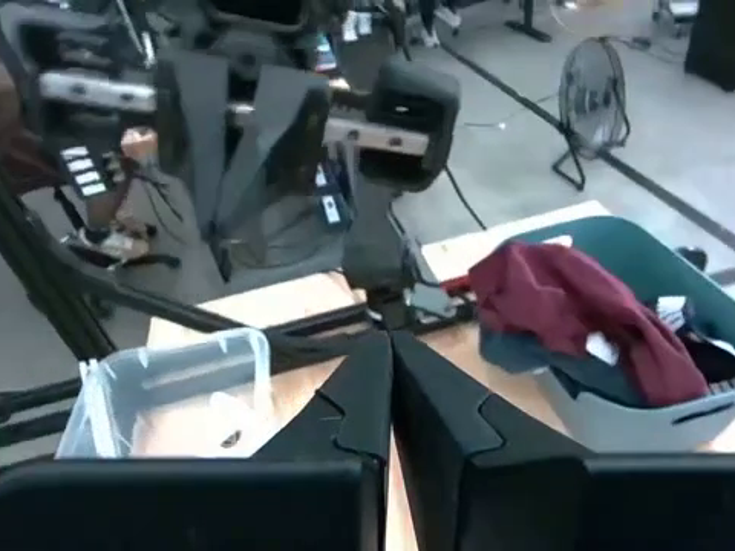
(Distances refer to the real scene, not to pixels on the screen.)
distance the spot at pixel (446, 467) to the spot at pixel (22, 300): 9.6ft.
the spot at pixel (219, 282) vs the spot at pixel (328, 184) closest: The spot at pixel (219, 282).
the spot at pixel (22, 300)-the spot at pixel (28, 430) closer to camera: The spot at pixel (28, 430).
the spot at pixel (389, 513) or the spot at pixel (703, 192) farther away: The spot at pixel (703, 192).
